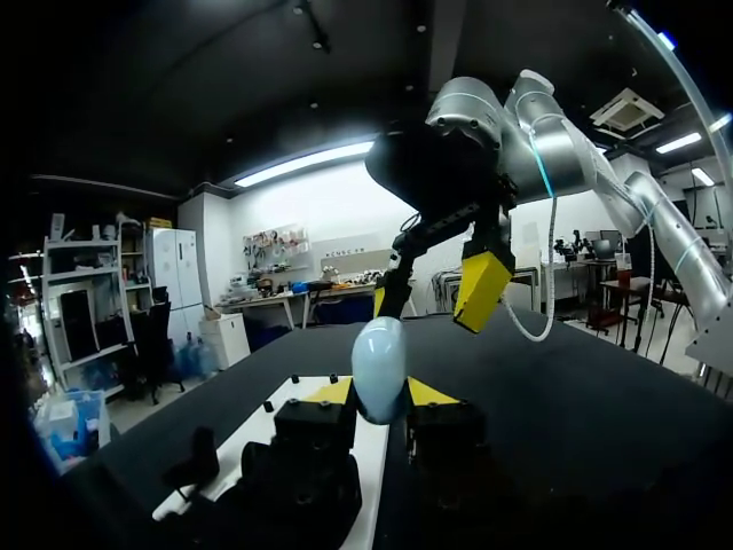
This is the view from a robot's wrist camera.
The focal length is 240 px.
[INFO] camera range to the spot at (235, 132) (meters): 2.51
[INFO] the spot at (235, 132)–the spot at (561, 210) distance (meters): 4.95
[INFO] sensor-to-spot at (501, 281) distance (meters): 0.12
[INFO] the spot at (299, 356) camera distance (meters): 0.45
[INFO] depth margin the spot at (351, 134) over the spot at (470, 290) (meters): 2.57
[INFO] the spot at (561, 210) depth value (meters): 2.71
